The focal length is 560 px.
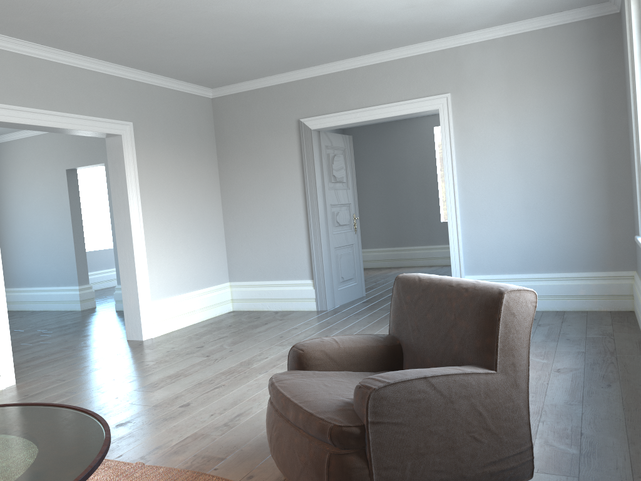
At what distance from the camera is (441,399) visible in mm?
1930

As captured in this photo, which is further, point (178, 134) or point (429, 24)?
point (178, 134)

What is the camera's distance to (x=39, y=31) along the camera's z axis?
4350 millimetres

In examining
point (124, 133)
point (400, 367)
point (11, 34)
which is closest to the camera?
point (400, 367)

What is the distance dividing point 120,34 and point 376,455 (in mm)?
4079

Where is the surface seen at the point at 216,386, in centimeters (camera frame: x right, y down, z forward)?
(-71, 103, 382)

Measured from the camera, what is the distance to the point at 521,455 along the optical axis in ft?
6.81

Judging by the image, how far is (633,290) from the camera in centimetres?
494

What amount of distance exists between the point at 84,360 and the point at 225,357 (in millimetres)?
1371

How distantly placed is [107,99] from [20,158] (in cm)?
404

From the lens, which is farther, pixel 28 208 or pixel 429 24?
pixel 28 208

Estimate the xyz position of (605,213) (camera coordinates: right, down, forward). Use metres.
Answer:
(2.60, -0.22, 5.06)

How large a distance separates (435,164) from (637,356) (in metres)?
6.42

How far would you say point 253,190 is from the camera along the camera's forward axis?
671 centimetres

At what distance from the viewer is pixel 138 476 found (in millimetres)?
2535

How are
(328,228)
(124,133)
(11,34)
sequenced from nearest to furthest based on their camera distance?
(11,34) < (124,133) < (328,228)

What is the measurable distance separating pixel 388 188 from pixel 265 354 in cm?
612

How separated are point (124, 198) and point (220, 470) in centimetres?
367

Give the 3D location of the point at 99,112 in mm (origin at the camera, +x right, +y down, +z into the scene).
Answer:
(-2103, -1186, 5291)

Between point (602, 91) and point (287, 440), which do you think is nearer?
point (287, 440)

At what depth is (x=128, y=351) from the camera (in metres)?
5.18

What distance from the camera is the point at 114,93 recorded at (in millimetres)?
5465

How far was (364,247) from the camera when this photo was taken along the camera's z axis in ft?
34.4
